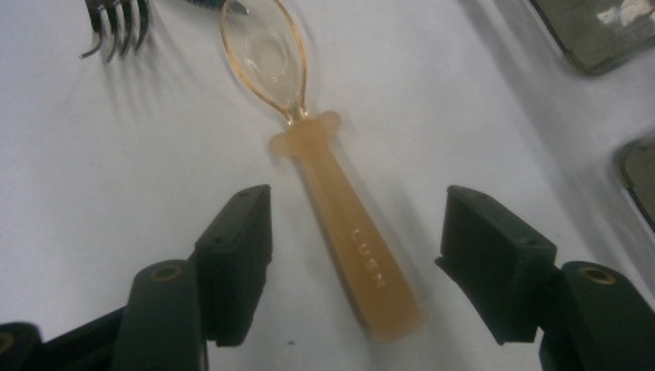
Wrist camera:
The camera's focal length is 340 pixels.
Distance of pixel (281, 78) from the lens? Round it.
approximately 0.13m
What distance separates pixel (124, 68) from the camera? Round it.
approximately 0.13m
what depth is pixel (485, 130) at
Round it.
approximately 0.13m
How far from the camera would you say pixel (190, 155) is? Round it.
approximately 0.13m
